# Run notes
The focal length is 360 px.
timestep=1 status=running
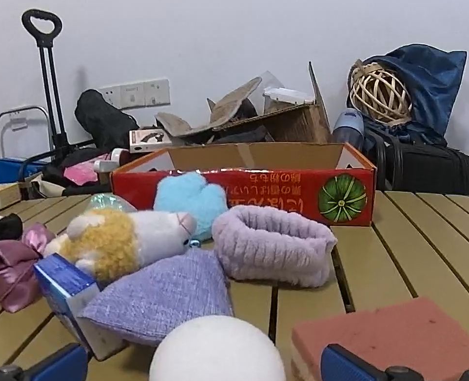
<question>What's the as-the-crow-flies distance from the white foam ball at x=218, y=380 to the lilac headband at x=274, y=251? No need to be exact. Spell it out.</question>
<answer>sixteen centimetres</answer>
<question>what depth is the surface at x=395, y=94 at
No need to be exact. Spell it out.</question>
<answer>ninety-three centimetres</answer>
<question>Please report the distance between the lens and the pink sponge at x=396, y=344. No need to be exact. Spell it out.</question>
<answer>sixteen centimetres</answer>
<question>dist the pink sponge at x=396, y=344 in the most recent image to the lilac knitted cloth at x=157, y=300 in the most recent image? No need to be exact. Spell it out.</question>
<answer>thirteen centimetres</answer>
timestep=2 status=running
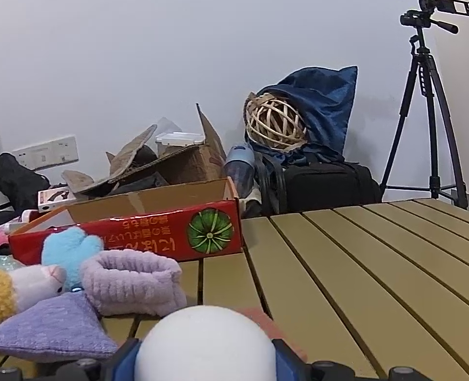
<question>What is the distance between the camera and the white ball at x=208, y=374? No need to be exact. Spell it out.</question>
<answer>eleven centimetres</answer>
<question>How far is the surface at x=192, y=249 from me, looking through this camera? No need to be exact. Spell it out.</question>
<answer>forty-six centimetres</answer>
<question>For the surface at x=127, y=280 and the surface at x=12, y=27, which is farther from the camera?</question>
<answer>the surface at x=12, y=27</answer>
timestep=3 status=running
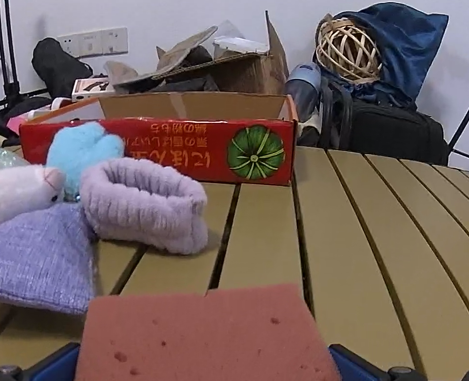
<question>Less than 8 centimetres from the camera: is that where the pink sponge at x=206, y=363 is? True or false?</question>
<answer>false</answer>
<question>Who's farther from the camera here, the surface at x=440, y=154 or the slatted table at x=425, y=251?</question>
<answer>the surface at x=440, y=154</answer>
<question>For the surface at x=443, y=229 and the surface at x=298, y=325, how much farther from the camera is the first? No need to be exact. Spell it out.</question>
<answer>eighteen centimetres</answer>
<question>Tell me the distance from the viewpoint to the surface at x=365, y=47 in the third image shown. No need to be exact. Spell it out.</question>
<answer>eighty-six centimetres</answer>
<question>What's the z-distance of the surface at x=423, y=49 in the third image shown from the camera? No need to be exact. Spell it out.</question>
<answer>eighty-one centimetres</answer>
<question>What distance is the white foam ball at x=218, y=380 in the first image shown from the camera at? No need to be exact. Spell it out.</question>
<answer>thirteen centimetres</answer>
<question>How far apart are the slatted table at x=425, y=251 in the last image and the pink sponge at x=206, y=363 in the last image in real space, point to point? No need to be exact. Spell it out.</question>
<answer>twenty-three centimetres</answer>
